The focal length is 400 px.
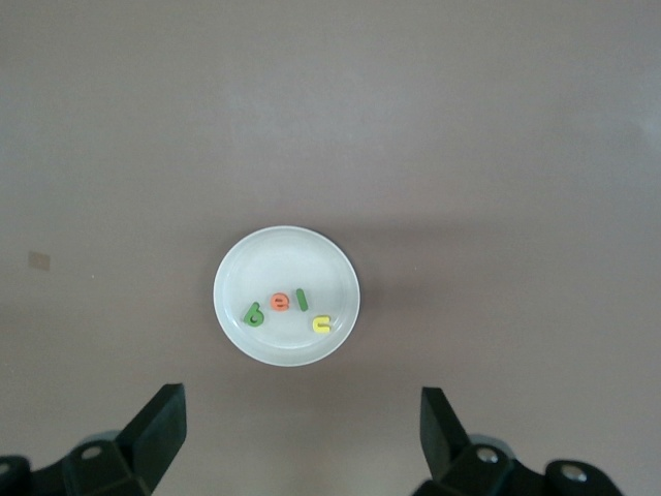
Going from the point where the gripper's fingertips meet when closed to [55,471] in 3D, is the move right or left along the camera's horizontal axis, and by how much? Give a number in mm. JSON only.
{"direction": "left", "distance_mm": 61}

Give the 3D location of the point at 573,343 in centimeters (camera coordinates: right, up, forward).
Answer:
(35.3, -13.8, 58.2)

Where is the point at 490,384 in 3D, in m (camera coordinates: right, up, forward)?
(0.235, -0.202, 0.594)

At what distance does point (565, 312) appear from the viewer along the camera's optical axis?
0.572m

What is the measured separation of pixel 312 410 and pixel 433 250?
0.300 meters

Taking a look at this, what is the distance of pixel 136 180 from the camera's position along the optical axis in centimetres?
53.5

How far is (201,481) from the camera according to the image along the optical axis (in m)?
0.629

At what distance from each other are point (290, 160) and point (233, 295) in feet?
0.660

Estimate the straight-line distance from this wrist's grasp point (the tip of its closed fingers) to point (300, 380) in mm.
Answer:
453

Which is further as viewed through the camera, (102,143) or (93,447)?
(102,143)

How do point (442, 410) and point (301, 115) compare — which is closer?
point (442, 410)

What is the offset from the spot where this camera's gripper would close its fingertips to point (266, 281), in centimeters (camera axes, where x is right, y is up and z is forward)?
(-8.2, 1.5, 39.6)

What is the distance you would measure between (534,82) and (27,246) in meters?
0.719

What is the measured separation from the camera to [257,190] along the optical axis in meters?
0.538

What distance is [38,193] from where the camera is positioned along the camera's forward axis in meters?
0.538

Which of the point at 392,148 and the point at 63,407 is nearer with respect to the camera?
the point at 392,148

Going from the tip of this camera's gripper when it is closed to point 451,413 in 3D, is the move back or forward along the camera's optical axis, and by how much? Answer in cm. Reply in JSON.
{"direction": "back", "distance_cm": 3.7}

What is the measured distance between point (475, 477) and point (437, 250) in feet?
1.559

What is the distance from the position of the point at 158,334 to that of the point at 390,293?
13.45 inches

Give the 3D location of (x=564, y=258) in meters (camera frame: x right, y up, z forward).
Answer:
(0.324, -0.013, 0.557)

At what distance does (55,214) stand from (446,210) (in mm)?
536

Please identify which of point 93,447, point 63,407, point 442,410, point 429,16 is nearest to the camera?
point 93,447

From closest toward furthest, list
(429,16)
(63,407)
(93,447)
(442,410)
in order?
(93,447) → (442,410) → (429,16) → (63,407)

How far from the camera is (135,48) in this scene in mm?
502

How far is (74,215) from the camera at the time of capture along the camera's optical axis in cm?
54.4

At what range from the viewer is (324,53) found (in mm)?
504

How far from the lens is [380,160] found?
1.739 ft
